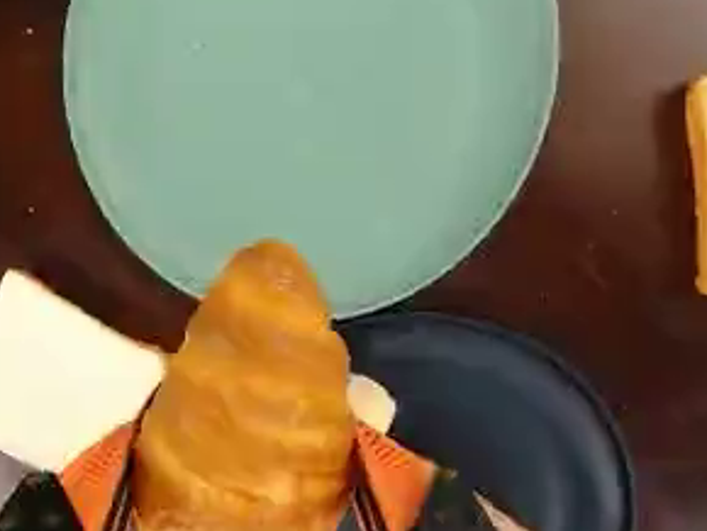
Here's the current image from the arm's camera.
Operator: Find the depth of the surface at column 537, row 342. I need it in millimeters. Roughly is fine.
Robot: 363 mm
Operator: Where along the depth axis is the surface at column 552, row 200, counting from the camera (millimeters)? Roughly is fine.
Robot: 357 mm
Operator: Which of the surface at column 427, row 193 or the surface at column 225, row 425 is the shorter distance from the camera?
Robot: the surface at column 225, row 425
